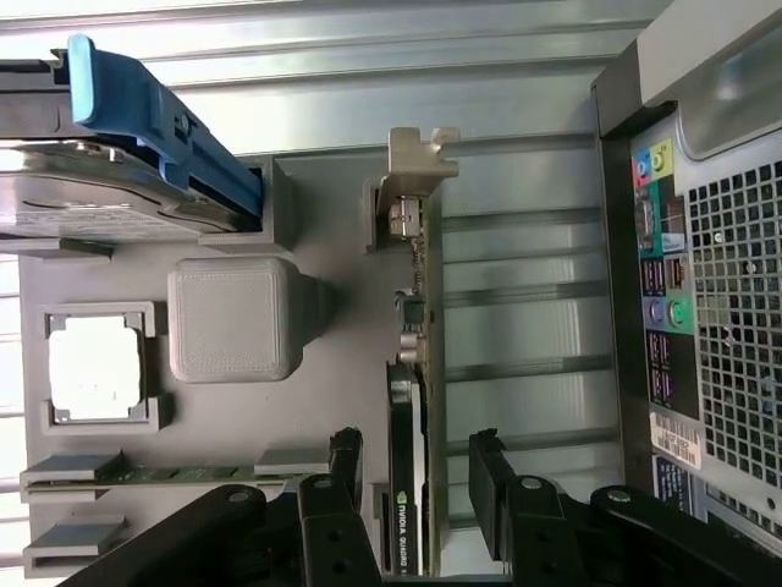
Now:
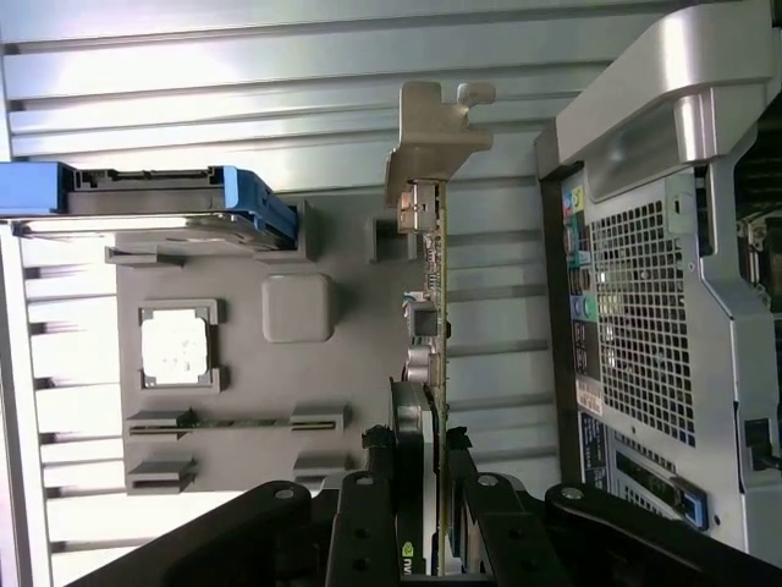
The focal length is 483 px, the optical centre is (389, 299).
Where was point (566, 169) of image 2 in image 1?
[646, 116]
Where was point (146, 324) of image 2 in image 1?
[54, 337]
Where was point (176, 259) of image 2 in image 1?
[101, 247]
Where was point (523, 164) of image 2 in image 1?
[575, 116]
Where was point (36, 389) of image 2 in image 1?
out of view
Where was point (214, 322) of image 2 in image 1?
[151, 333]
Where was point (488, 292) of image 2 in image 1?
[526, 292]
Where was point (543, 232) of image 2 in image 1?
[605, 210]
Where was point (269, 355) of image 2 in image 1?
[228, 378]
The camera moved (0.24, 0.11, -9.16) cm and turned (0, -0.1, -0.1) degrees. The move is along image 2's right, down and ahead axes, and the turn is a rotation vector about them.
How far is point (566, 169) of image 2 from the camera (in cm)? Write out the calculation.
In image 1: (646, 116)
Lens distortion: small
Without the rotation = (646, 116) rotated by (0, 0.1, 0.1) degrees = (647, 116)
Parallax in x = 647 - 566 = 81 px
Pixels from centre = 647 - 389 = 258 px
Depth = (focal length × move right - pixels from centre × move ahead) / parallax = (483 × 0.24 - 258 × (-9.16)) / 81 = (115.92 - (-2363.28)) / 81 = 2479.2 / 81 = 30.6 cm
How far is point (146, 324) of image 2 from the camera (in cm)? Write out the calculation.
In image 1: (54, 337)
Lens distortion: small
Without the rotation = (54, 337) rotated by (0, 0.1, 0.1) degrees = (55, 336)
Parallax in x = 55 - 146 = -91 px
Pixels from centre = 55 - 389 = -334 px
Depth = (focal length × move right - pixels from centre × move ahead) / parallax = (483 × 0.24 - (-334) × (-9.16)) / (-91) = (115.92 - 3059.44) / (-91) = -2943.52 / (-91) = 32.3 cm
